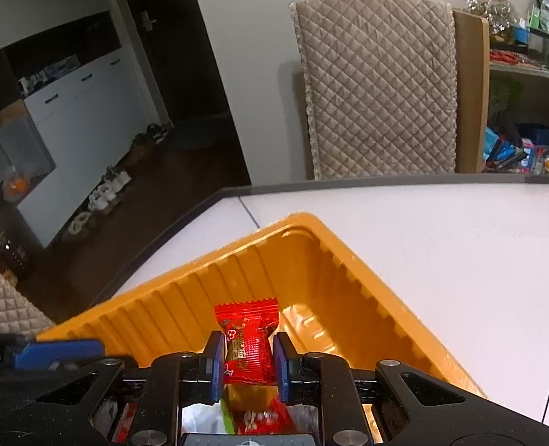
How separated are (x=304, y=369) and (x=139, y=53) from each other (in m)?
3.09

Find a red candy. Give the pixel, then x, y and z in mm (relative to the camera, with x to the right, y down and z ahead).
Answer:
(248, 344), at (-11, 51, 136)

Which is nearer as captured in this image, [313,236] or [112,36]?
[313,236]

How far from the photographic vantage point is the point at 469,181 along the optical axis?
36.9 cm

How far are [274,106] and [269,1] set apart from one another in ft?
1.29

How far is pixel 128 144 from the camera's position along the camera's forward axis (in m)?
2.50

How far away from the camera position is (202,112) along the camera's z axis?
286.7cm

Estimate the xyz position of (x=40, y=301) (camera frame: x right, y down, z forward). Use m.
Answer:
(-1.241, 0.391, 1.482)

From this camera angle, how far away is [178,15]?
2.33 m

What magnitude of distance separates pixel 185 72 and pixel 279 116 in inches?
72.18

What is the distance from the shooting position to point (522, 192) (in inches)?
13.26

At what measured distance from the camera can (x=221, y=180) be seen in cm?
196.2

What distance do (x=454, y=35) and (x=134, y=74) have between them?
2.58m

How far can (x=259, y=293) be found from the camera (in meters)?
0.26

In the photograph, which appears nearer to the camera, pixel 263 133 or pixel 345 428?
pixel 345 428

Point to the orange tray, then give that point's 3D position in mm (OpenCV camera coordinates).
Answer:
(346, 271), at (46, 30, 211)

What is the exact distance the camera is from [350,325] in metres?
0.22

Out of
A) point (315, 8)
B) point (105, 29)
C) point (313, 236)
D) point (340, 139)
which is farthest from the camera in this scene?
point (105, 29)

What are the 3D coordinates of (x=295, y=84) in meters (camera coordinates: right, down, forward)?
(0.079, -0.489, 1.135)
